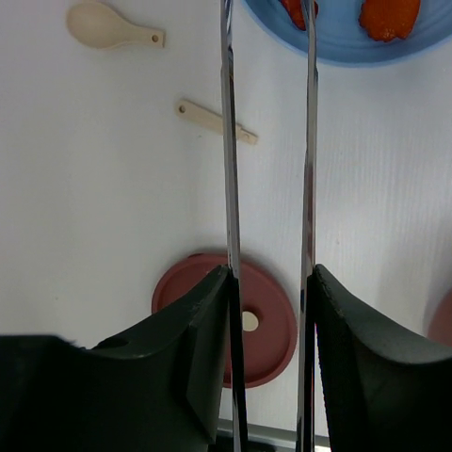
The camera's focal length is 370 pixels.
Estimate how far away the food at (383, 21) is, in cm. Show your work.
Real span ~ 3.5 cm
Endpoints: (359, 21), (414, 21)
Span in the image = 414 - 359 = 55 px
Distance from the camera = focal length * real span / span in the image = 370 * 3.5 / 55 = 23.5 cm
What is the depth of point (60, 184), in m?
0.350
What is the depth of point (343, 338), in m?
0.082
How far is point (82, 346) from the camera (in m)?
0.421
